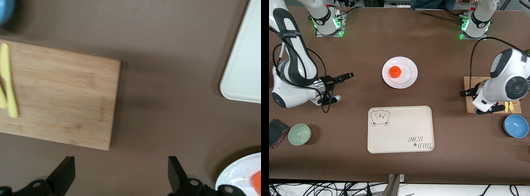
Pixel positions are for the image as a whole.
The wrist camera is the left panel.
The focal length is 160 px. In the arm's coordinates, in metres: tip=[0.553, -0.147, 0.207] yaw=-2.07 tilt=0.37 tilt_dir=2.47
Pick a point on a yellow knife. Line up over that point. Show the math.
Yellow knife: pixel (8, 81)
Where the gripper would land: (132, 86)
Error right in the image ≈ -0.274 m
Error up in the image ≈ 0.018 m
Image right, in the arm's axes = (cos(yaw), sin(yaw)) = (cos(-2.07), sin(-2.07)) = (-0.479, -0.878)
Image up, in the arm's axes = (-sin(yaw), cos(yaw)) = (0.878, -0.479)
Move = error right · image right + error up · image up = -0.274 · (-0.479, -0.878) + 0.018 · (0.878, -0.479) = (0.147, 0.232) m
Goal = tip + move = (0.553, -0.147) + (0.147, 0.232) = (0.700, 0.085) m
Distance to move = √(0.147² + 0.232²) = 0.275 m
Lined up before the move (within 0.02 m)? 0.275 ≥ 0.02, so no
